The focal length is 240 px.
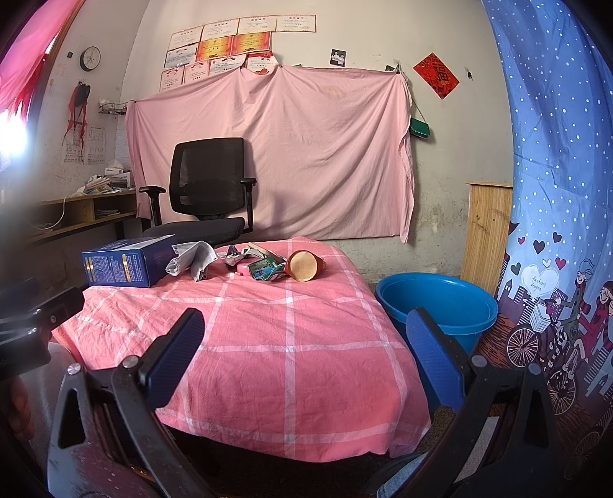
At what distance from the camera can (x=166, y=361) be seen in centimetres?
6.6

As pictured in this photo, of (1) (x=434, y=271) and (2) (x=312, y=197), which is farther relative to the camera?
(1) (x=434, y=271)

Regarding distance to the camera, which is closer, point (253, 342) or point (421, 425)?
point (421, 425)

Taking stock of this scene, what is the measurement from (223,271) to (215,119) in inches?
48.52

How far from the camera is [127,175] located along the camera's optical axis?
1239 millimetres

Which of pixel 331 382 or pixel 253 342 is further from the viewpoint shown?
pixel 253 342

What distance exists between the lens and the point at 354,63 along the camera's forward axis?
122.2 centimetres

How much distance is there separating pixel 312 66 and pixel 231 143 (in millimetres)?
751

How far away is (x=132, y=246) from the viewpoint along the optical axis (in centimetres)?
36.1

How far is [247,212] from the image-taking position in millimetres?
1173

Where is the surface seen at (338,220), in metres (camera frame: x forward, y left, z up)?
(1.418, -0.217, 0.143)

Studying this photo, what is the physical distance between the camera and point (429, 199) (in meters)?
1.442

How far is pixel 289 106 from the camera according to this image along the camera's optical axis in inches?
49.95

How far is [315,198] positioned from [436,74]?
1.402 m

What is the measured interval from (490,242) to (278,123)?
127.1 cm

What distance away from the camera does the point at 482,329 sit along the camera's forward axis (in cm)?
27.7

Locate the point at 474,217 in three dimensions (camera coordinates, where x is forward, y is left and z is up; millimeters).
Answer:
(729, -665, 103)

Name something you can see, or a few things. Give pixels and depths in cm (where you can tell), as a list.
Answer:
- green wrapper (265,271): 40.6 cm
- pink checked cloth (267,345): 23.8 cm
- blue plastic tub (437,306): 49.6 cm
- wooden cabinet (486,230): 66.3 cm
- blue carton (122,264): 34.0 cm
- blue curtain (555,192)
